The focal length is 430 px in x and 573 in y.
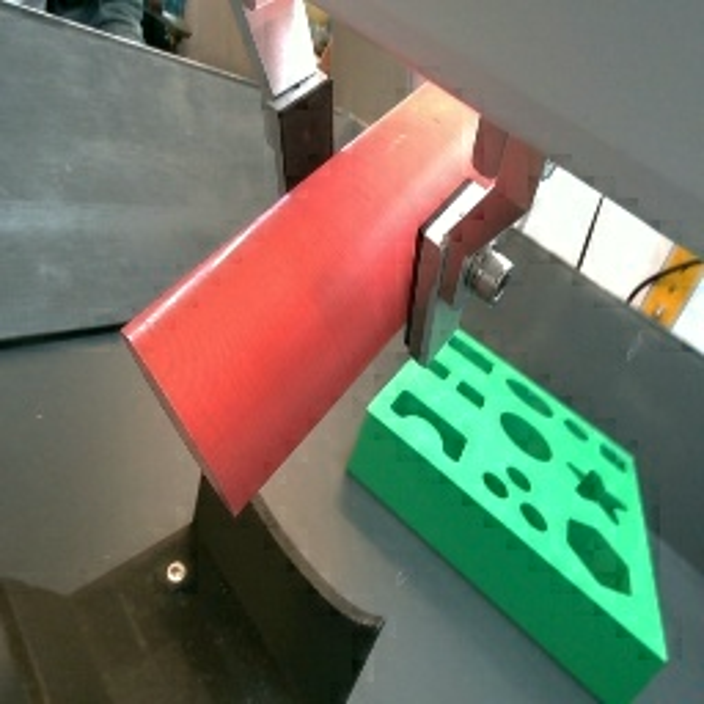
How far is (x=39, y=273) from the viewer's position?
0.325 m

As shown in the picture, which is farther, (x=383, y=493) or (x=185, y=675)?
(x=383, y=493)

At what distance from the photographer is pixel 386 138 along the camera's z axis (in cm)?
12.7

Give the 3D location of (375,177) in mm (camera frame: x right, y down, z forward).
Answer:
(9, -36, 118)

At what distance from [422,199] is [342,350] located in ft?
0.130

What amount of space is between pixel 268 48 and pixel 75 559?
0.222 meters

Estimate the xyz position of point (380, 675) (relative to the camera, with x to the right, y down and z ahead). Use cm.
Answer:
(2.2, 14.2, 24.9)

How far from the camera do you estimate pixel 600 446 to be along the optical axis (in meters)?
0.452

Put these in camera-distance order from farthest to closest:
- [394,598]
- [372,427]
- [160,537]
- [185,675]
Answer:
[372,427]
[394,598]
[160,537]
[185,675]

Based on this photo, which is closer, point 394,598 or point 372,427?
point 394,598

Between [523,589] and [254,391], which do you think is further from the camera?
[523,589]

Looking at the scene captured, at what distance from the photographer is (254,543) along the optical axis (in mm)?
224

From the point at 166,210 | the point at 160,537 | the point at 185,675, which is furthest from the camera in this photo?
the point at 166,210

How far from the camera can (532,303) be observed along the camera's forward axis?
0.544m

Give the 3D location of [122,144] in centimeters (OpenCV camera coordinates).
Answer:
(-20.2, -14.2, 38.8)

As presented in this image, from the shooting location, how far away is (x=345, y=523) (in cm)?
31.8

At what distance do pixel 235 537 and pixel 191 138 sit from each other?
336 mm

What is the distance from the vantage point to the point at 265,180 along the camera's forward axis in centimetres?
51.3

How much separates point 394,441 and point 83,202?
295mm

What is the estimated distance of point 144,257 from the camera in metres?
0.386

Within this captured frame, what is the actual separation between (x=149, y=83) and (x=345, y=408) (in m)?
0.307

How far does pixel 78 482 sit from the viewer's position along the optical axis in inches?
10.25

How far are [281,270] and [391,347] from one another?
0.443m
